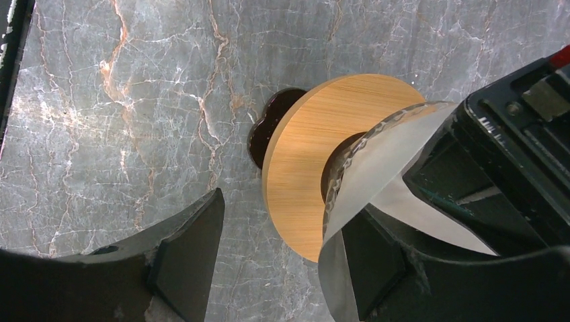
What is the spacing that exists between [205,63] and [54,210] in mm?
153

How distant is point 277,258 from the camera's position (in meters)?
0.286

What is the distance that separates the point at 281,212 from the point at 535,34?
1.190ft

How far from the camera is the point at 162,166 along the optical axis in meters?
0.225

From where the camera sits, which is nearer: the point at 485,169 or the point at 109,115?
the point at 485,169

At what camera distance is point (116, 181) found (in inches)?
8.55

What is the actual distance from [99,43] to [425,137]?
0.205 m

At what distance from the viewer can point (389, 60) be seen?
0.875 ft

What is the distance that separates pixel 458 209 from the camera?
0.117 metres

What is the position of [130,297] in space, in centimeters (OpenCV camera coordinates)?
(-3.2, 2.8, 6.0)

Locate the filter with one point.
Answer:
(376,161)

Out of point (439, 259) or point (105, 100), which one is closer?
point (439, 259)

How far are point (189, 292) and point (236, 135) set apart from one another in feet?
0.517

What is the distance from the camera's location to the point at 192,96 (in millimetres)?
219

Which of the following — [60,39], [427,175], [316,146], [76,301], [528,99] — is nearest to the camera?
[76,301]

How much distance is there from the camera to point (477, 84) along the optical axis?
0.311 meters

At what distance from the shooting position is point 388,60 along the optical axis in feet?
0.874

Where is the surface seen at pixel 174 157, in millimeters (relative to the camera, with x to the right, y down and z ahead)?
(-85, -3, 227)
